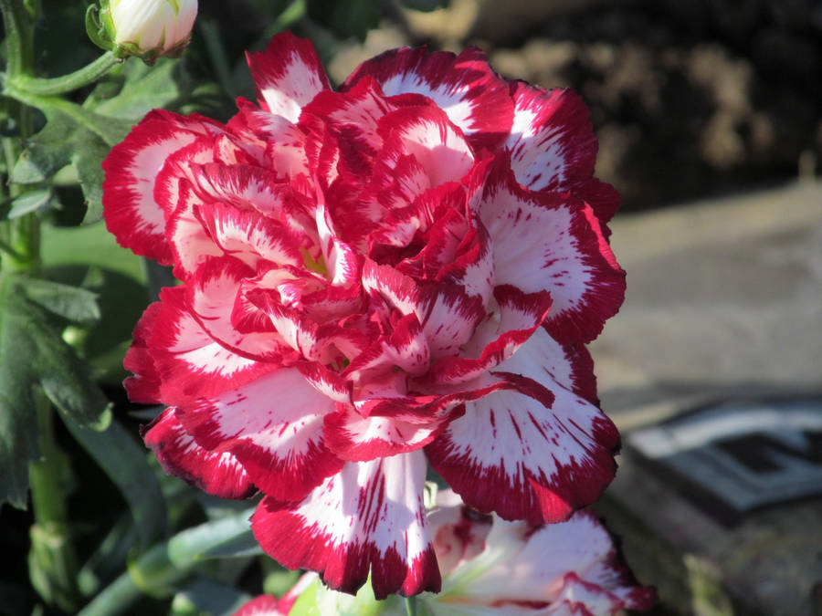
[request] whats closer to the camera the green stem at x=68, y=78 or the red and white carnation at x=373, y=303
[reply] The red and white carnation is closest.
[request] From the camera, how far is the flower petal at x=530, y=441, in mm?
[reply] Maybe 158 mm.
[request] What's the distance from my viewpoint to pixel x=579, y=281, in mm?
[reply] About 159 mm.
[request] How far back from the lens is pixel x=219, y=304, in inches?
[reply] Maybe 6 in.
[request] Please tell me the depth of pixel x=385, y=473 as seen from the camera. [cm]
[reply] I'd estimate 16 cm.
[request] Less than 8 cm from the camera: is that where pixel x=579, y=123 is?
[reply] no
